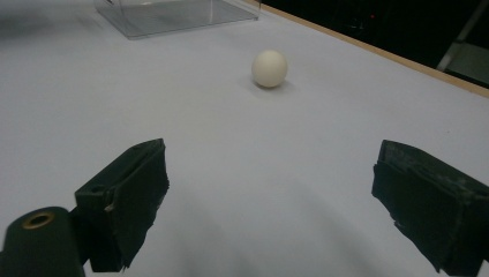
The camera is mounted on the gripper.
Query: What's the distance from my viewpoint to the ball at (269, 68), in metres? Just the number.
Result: 0.26
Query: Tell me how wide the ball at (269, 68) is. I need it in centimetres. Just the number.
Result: 4
